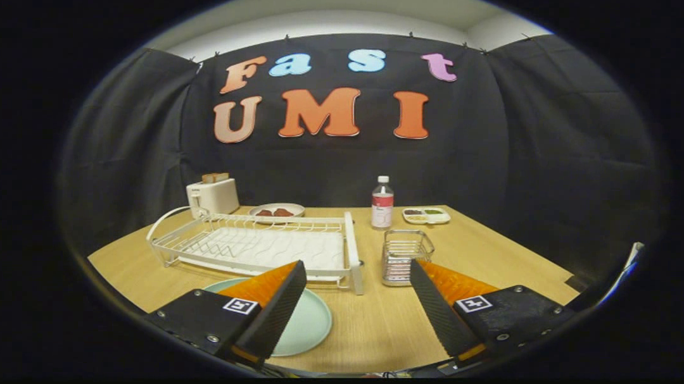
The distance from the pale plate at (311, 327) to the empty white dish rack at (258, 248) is 0.296 m.
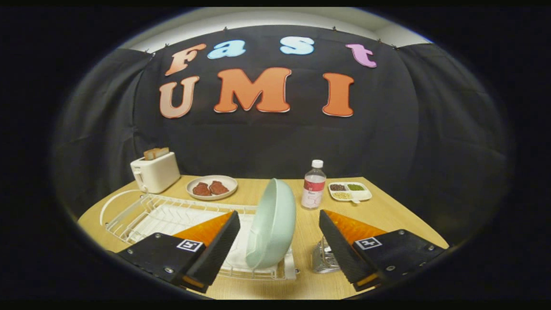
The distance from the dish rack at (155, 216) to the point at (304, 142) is 0.635 m.
